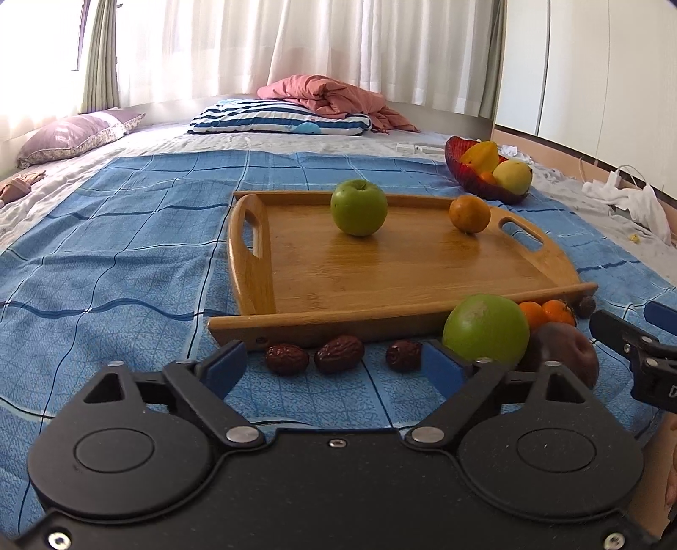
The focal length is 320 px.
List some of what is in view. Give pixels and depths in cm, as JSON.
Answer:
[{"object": "dark reddish fruit", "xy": [567, 353], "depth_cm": 15.8}, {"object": "blue blanket", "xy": [127, 254], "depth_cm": 27.2}, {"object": "orange", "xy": [470, 214], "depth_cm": 35.7}, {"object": "apple", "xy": [359, 213], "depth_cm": 31.4}, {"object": "tray", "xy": [381, 271], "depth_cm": 28.5}]

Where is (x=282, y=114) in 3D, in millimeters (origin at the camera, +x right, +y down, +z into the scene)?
(-207, -573, 1081)

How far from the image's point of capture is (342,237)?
33.5cm

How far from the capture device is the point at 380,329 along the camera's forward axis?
20.6 cm

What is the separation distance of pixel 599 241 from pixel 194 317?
663 mm

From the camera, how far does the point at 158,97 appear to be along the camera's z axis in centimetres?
133.0

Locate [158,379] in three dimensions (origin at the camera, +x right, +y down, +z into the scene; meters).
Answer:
(-0.056, 0.035, 0.083)

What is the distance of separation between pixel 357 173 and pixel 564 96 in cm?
129.9

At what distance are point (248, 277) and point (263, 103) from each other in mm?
1171

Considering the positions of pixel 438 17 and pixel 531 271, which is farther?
pixel 438 17

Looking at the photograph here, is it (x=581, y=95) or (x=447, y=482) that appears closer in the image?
(x=447, y=482)

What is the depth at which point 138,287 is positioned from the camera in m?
0.24

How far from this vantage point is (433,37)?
4.751 feet

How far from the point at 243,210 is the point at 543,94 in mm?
1657

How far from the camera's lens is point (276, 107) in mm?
1107

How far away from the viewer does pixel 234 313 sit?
0.22 meters

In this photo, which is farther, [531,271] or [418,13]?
[418,13]

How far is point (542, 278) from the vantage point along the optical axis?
306mm
